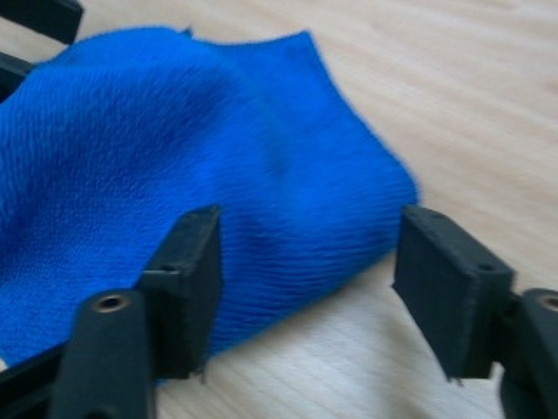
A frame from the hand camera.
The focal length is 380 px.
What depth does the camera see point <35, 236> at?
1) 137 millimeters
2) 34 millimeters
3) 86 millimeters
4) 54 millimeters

1) 137 millimeters

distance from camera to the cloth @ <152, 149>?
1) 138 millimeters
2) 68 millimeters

1) 138 millimeters

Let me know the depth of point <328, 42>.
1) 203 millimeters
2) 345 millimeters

1) 203 millimeters

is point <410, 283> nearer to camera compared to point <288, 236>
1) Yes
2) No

1) Yes

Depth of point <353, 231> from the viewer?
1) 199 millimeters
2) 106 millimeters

2) 106 millimeters

